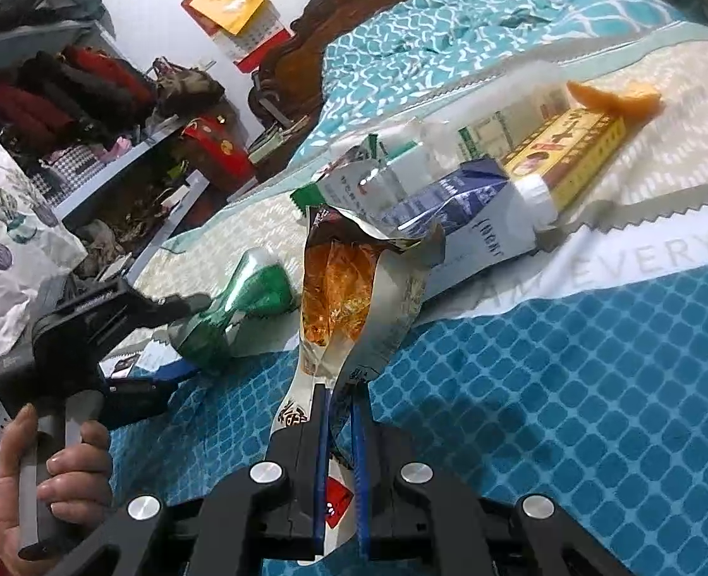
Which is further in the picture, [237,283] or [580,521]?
[237,283]

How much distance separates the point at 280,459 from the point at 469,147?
0.866ft

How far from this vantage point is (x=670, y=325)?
119mm

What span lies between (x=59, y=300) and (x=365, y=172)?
0.267 meters

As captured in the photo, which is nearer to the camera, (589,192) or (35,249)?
(589,192)

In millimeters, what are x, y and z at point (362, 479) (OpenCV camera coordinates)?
(2, 39, 73)

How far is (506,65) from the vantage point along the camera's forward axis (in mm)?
455

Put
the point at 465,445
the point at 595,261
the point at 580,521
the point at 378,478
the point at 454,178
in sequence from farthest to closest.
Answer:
the point at 454,178, the point at 595,261, the point at 465,445, the point at 580,521, the point at 378,478

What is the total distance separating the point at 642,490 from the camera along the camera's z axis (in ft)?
0.286

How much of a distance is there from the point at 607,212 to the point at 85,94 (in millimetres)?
1993

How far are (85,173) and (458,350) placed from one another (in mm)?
1677

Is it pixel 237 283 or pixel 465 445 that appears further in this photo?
pixel 237 283

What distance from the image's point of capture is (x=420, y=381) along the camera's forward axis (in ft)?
0.587

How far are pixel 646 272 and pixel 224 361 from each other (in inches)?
11.17

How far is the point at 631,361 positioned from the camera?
0.121m

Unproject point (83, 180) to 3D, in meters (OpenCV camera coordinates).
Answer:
(-1.086, -0.452, 1.258)

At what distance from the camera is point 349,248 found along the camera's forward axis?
0.121m

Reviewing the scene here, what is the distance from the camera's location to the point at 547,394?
0.444 ft

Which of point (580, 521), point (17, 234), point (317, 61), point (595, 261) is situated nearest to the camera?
point (580, 521)

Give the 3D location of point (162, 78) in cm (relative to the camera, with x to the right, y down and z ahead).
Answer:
(-107.3, -120.7, 179.7)

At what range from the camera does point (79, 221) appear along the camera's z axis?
120.8 cm

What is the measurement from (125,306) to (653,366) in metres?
0.290

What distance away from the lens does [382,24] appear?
1.677m
